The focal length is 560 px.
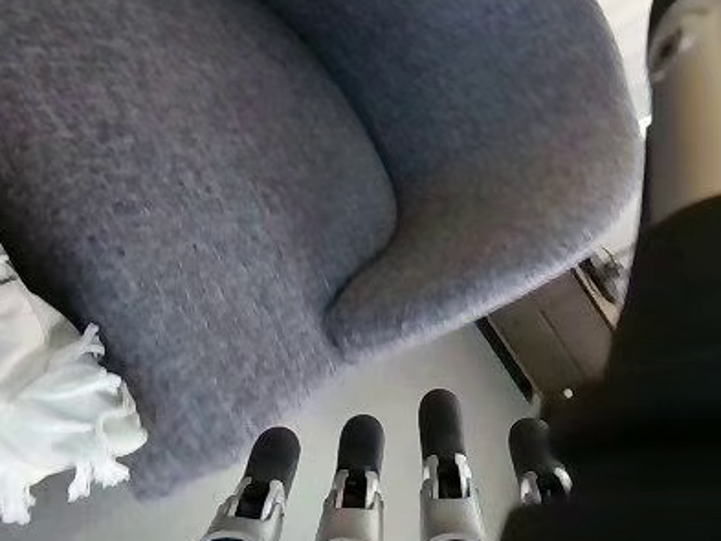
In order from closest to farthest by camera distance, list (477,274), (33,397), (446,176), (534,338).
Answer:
(33,397)
(477,274)
(446,176)
(534,338)

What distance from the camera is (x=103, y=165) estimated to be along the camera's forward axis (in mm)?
478

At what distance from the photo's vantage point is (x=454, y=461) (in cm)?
12.3

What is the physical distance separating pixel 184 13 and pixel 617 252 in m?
1.630

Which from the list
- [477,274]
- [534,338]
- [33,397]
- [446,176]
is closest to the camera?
[33,397]

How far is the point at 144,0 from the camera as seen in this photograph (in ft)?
2.010

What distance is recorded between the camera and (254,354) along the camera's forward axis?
503 mm

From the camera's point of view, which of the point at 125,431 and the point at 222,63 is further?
the point at 222,63

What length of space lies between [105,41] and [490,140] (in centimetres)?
50.6

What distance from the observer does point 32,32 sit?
486 mm

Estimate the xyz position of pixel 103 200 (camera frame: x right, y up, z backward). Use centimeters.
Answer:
(-20.1, 5.4, -46.7)

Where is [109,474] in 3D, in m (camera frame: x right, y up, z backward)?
(-0.177, -0.145, -0.410)

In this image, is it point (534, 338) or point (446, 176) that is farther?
point (534, 338)

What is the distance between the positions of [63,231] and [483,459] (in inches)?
49.95

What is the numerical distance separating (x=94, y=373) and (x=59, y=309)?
0.231ft

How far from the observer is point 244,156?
61.1 cm

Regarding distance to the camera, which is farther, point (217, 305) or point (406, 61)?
point (406, 61)

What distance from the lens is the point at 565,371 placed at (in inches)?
69.78

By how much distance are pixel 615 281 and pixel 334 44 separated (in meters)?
1.309

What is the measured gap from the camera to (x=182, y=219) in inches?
20.05

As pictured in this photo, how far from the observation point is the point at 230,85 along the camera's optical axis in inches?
25.82

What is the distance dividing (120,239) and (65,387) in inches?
4.81

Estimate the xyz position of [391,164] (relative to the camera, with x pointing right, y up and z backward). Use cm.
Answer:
(5.2, 16.9, -91.3)
